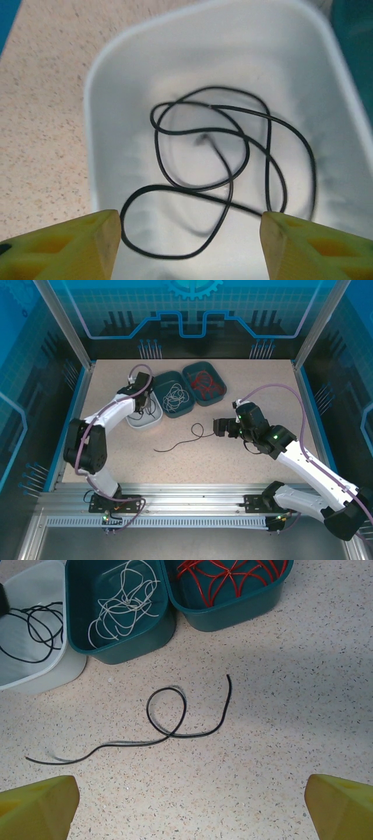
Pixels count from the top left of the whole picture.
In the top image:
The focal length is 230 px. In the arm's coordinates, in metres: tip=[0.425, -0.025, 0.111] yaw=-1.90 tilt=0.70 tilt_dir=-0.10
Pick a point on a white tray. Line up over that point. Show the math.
White tray: pixel (93, 87)
Going straight down, the gripper lands at: (213, 205)
Error right in the image: about -0.077 m
Error up in the image: about 0.084 m
Image right, in the arm's axes = (cos(yaw), sin(yaw)) = (cos(-1.90), sin(-1.90)) = (-0.323, -0.946)
Image up, in the arm's axes = (-sin(yaw), cos(yaw)) = (0.946, -0.323)
Move = error right * image right + error up * image up = -0.077 * (-0.323, -0.946) + 0.084 * (0.946, -0.323) = (0.104, 0.046) m
New position = tip + move = (0.425, -0.025) + (0.104, 0.046) = (0.529, 0.021) m
Length of the move = sqrt(0.104^2 + 0.046^2) = 0.114 m
Lined up to begin with (within 0.02 m)? 0.114 >= 0.02, so no
